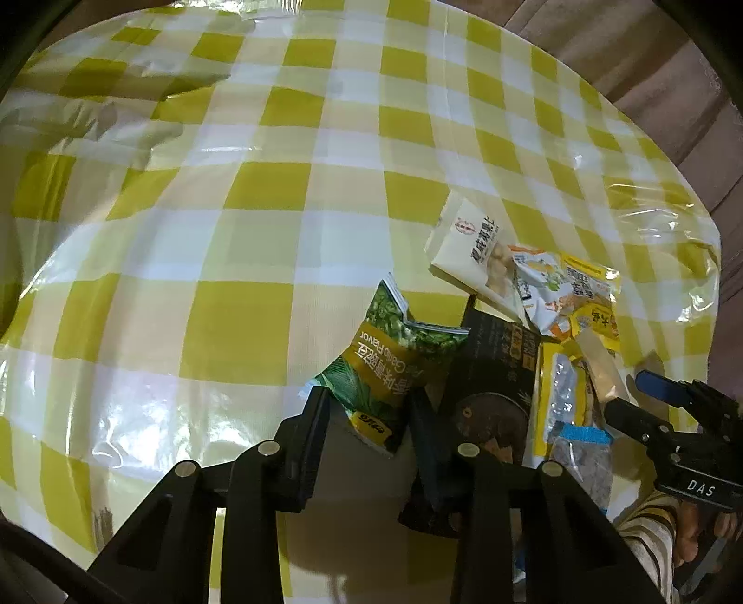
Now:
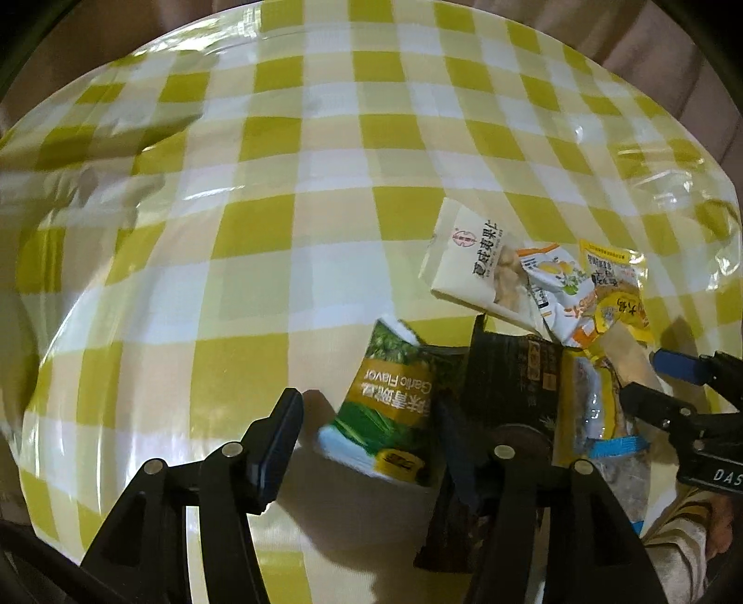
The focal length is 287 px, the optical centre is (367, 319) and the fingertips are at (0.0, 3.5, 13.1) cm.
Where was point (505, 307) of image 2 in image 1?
[494, 292]
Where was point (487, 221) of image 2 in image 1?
[486, 216]
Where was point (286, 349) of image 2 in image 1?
[290, 299]
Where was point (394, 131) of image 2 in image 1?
[409, 126]
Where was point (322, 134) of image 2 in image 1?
[343, 115]
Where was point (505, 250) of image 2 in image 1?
[498, 245]
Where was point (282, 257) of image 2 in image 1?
[293, 217]
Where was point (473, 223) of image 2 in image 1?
[474, 216]
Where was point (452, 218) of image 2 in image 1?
[456, 208]
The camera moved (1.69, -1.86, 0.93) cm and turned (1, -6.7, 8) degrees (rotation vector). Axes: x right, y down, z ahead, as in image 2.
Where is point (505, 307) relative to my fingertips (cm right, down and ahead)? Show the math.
In image 1: (494, 292)
Lens distortion: too large to triangulate
Estimated depth ≈ 13.9 cm
Right of the camera ≈ 7.3 cm
Down from the camera ≈ -0.6 cm
Offset = (right, down, depth) - fingertips = (7.3, -0.6, 13.9) - (0.0, 3.5, 13.1) = (7.3, -4.1, 0.8) cm
Between the fingers? no
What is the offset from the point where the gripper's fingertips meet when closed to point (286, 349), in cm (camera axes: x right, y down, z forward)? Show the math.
In image 1: (290, 299)
Lens distortion: small
With the camera's turn undone = (290, 299) rotated by (-1, 6.7, -8) degrees = (323, 313)
Disparity in x = 323 - 286 = 37 px
Pixels from centre = 323 - 367 = -44 px
Depth = (focal length * move right - pixels from centre * move ahead) / disparity = (287 * 1.69 - (-44) * 0.93) / 37 = (485.03 - (-40.92)) / 37 = 525.95 / 37 = 14.2 cm
Right of the camera = (x - centre x) * depth / focal length = (286 - 367) * 14.2 / 287 = -4.0 cm
Down from the camera = (y - centre y) * depth / focal length = (349 - 319) * 14.2 / 287 = 1.5 cm
Offset = (right, down, depth) - fingertips = (-4.0, 1.5, 14.2) - (0.0, 3.5, 13.1) = (-4.0, -2.0, 1.1) cm
Between the fingers? no
